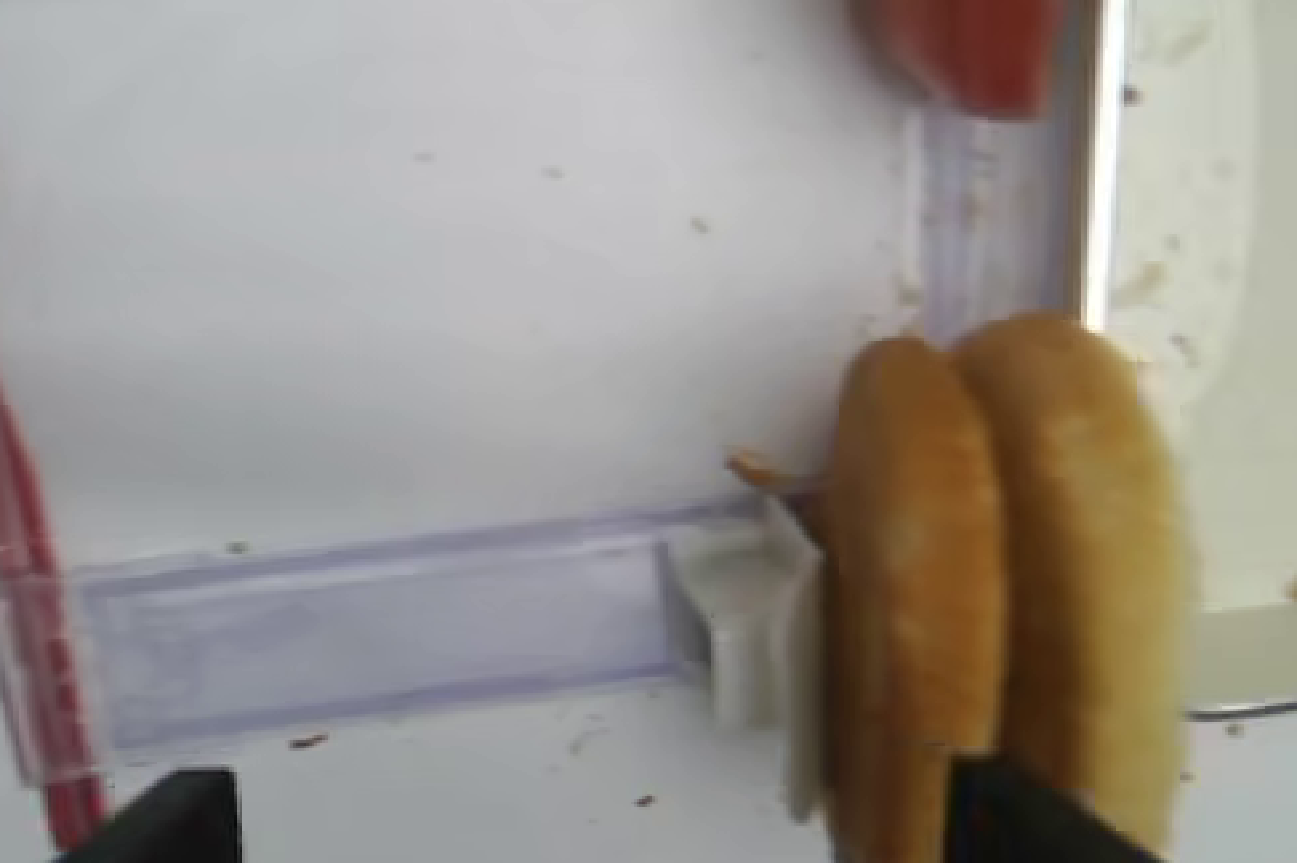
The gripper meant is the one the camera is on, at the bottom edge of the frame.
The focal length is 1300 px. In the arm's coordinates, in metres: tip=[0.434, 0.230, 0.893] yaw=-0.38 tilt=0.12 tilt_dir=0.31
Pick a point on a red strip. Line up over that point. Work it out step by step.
Red strip: at (25, 536)
Spot straight below the gripper: (521, 511)
Offset right in the image ≈ -0.089 m
Offset up in the image ≈ -0.002 m
Image right, in the arm's axes = (cos(yaw), sin(yaw)) = (cos(-0.38), sin(-0.38)) = (0.929, -0.371)
Image up, in the arm's axes = (-sin(yaw), cos(yaw)) = (0.371, 0.929)
Move = offset right × image right + offset up × image up = -0.089 × (0.929, -0.371) + (-0.002) × (0.371, 0.929) = (-0.083, 0.031) m
New position = tip + move = (0.434, 0.230) + (-0.083, 0.031) = (0.351, 0.261) m
Distance to move = √((-0.083)² + 0.031²) = 0.089 m
Lined up before the move (within 0.02 m)? 0.089 ≥ 0.02, so no
